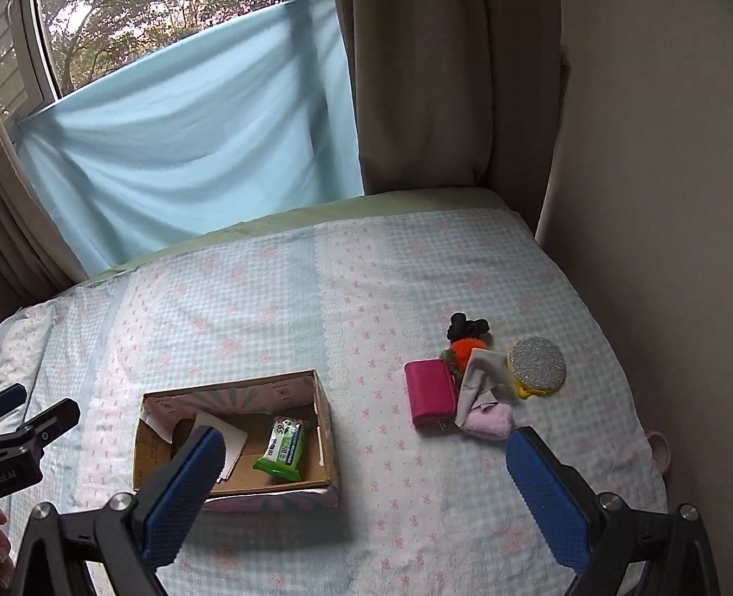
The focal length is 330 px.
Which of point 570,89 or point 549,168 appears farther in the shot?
point 549,168

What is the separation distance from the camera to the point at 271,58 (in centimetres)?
76.6

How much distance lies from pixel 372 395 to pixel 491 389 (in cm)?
20.0

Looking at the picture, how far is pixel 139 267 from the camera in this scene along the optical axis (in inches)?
33.36

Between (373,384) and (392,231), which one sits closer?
(373,384)

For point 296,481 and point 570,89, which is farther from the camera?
point 570,89

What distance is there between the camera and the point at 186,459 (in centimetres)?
8.2

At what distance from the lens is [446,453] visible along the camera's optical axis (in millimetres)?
448

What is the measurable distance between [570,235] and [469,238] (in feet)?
1.15

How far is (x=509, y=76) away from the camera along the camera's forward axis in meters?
0.67

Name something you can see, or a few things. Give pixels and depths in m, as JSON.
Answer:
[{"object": "green wipes pack", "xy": [283, 447], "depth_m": 0.439}, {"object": "pale blue sheet", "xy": [190, 144], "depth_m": 0.892}, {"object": "open cardboard box", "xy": [328, 426], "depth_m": 0.439}, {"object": "magenta pouch", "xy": [431, 392], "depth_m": 0.479}, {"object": "black scrunchie", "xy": [466, 326], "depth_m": 0.549}, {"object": "round silver sponge", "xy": [536, 369], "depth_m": 0.497}]

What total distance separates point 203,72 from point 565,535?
3.770 ft

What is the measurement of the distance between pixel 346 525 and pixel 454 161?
0.89 m

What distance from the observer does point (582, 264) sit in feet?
2.55

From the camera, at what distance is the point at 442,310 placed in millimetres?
625

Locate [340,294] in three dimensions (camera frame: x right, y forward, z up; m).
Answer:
(-0.053, 0.680, 0.007)

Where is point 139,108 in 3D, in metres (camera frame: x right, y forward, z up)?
(-0.710, 0.749, 0.633)

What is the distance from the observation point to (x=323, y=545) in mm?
370
